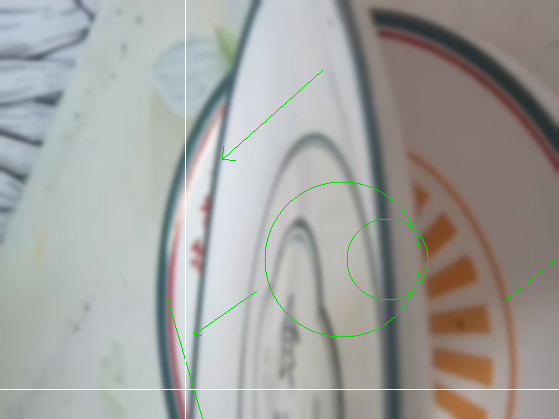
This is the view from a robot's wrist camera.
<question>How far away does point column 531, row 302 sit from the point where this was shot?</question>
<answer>Approximately 12.5 cm.</answer>
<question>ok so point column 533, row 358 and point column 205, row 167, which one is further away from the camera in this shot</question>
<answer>Point column 205, row 167.</answer>
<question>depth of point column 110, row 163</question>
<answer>Approximately 32.9 cm.</answer>
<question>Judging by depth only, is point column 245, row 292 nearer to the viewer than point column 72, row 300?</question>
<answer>Yes.</answer>
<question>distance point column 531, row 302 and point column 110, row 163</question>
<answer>Approximately 25.8 cm.</answer>
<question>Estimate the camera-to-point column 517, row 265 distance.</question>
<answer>Approximately 12.8 cm.</answer>
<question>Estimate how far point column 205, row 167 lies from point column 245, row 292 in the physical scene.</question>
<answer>Approximately 6.7 cm.</answer>
